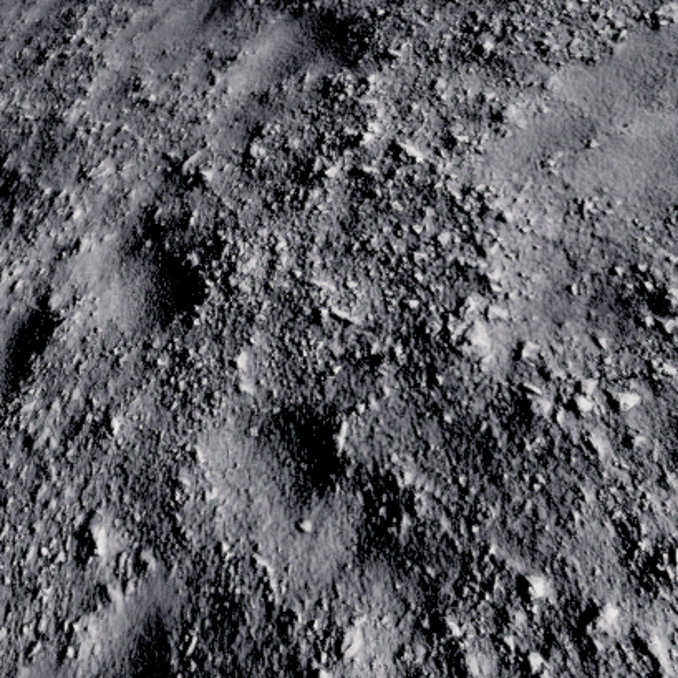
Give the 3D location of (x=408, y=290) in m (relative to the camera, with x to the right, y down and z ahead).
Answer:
(0.30, -0.22, 2.55)

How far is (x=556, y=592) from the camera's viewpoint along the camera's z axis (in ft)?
5.78

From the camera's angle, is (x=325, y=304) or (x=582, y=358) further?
(x=325, y=304)

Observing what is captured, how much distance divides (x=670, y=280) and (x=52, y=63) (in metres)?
5.72

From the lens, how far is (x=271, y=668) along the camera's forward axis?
181 centimetres

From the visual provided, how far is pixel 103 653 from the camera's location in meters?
1.96

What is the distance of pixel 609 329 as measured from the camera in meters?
2.21

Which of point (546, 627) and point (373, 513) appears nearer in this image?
point (546, 627)

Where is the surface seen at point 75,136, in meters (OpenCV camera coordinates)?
(-2.21, -1.68, 4.26)

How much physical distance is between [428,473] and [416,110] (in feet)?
7.10

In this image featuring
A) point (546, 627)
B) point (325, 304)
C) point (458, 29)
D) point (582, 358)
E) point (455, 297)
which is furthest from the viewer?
point (458, 29)

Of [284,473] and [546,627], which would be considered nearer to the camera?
[546,627]

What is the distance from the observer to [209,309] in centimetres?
281

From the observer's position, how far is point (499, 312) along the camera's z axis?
93.3 inches

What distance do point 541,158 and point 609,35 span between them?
92 centimetres

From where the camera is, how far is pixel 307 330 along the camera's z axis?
2566mm

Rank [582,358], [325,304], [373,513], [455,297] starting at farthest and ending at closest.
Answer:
[325,304] → [455,297] → [582,358] → [373,513]

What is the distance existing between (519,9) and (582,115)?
1064 mm

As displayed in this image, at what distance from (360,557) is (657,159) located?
2159 millimetres

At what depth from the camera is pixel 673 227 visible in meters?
2.39

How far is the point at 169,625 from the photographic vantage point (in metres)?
1.96

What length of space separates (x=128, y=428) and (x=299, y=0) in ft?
12.0

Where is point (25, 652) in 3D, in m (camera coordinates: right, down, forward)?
(-1.33, 1.33, 2.03)
